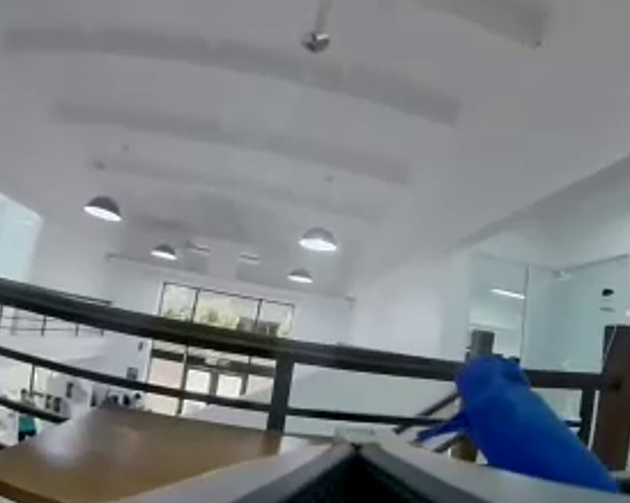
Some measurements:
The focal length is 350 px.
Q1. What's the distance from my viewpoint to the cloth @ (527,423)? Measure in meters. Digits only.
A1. 0.13

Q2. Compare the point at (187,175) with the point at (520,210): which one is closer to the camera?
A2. point at (520,210)

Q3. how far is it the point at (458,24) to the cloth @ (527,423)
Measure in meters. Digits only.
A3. 3.14

